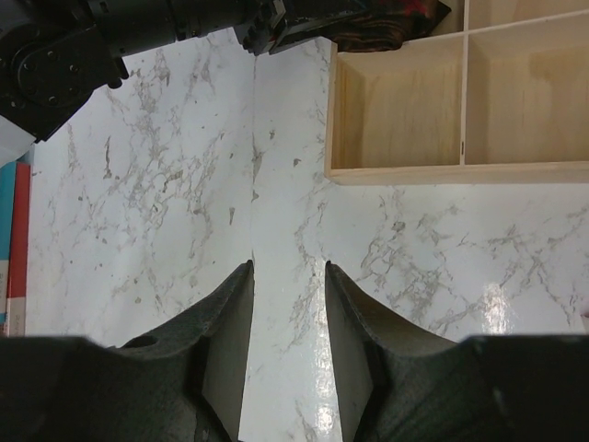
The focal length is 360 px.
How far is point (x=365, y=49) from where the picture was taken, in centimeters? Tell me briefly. Point (x=365, y=49) lies at roughly 31.5 centimeters from the camera.
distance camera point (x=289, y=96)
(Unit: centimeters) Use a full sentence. Seen from the camera, point (x=289, y=96) lies at a depth of 39.9 centimeters.
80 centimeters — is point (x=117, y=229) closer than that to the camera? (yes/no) yes
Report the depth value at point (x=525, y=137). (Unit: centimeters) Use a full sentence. Seen from the camera, point (x=525, y=137) lies at a depth of 29.7 centimeters.
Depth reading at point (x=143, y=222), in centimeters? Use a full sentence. The distance from the camera to point (x=143, y=222) comes out to 47.2 centimeters.
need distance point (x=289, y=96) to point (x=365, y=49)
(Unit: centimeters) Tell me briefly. The Euclidean distance from point (x=289, y=96) to point (x=365, y=49) measures 10.9 centimeters.
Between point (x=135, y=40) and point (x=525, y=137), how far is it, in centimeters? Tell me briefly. Going straight from point (x=525, y=137) to point (x=135, y=40) covers 31.1 centimeters.
